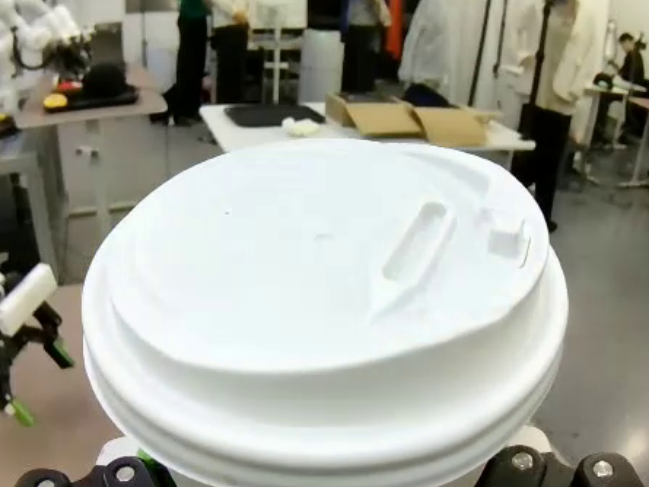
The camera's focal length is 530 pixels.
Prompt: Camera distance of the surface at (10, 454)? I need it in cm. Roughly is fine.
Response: 55 cm

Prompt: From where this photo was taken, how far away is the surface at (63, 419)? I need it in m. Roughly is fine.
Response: 0.62 m

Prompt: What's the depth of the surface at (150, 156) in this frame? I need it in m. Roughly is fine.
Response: 3.83 m

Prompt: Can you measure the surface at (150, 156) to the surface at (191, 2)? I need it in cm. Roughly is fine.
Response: 154 cm

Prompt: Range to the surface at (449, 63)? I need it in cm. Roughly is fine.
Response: 350 cm

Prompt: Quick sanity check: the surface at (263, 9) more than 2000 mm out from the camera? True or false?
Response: true

